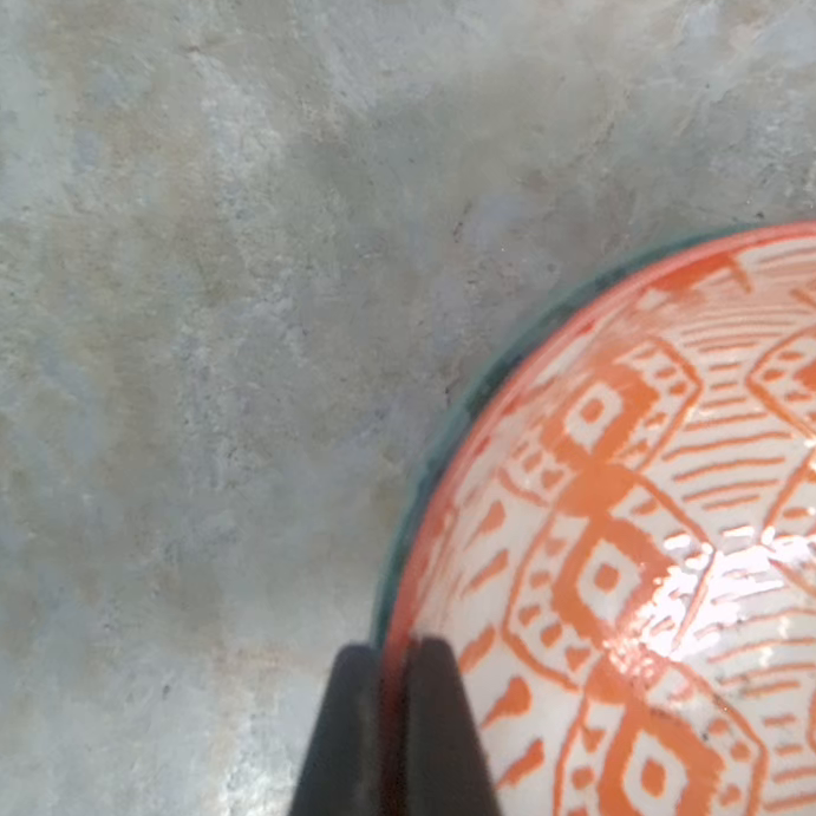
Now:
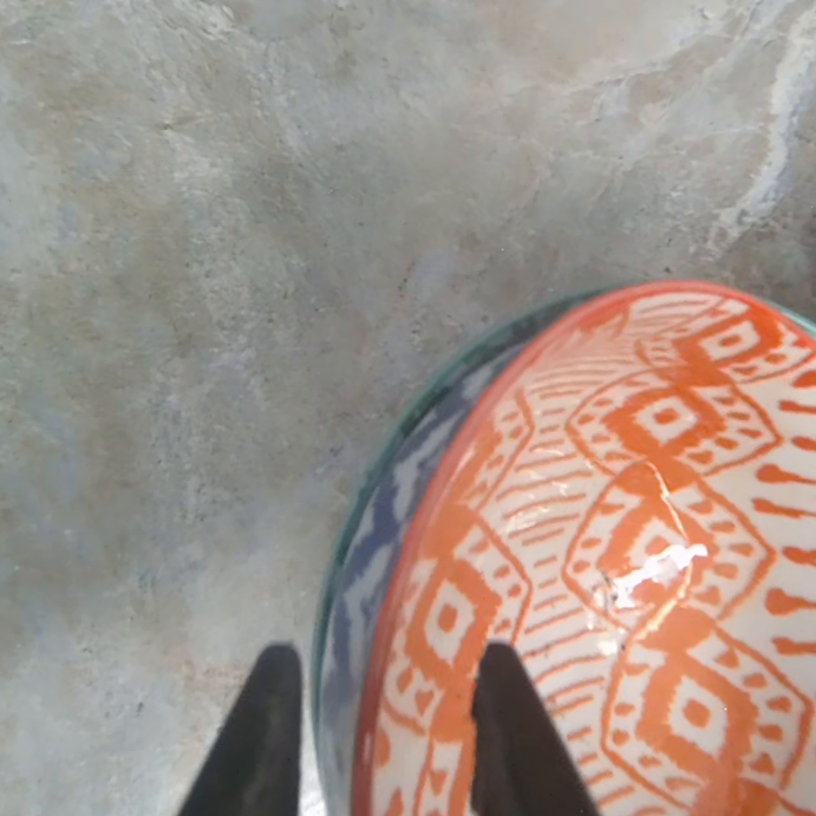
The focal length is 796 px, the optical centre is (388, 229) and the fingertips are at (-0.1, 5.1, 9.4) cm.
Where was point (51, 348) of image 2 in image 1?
[66, 296]
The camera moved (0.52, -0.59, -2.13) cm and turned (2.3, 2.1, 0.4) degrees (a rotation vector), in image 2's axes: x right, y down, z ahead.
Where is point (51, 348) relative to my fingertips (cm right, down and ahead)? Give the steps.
Match in image 1: (66, 296)
Lens distortion: small
Without the rotation = (66, 296) rotated by (-2.3, -2.1, -0.4) degrees = (31, 332)
Parallax in x = 31 − 51 = -20 px
Pixels from centre = 31 − 388 = -357 px
Depth = (focal length × move right − pixels from centre × move ahead) ÷ parallax = (796 × 0.52 − (-357) × (-2.13)) ÷ (-20) = (413.92 − 760.41) ÷ (-20) = -346.49 ÷ (-20) = 17.3 cm
Right of the camera ≈ -7.3 cm
Down from the camera ≈ 2.4 cm
From the fingertips = (right, down, depth) − fingertips = (-7.3, 2.4, 17.3) − (-0.1, 5.1, 9.4) = (-7.2, -2.7, 7.9) cm
Between the fingers? no
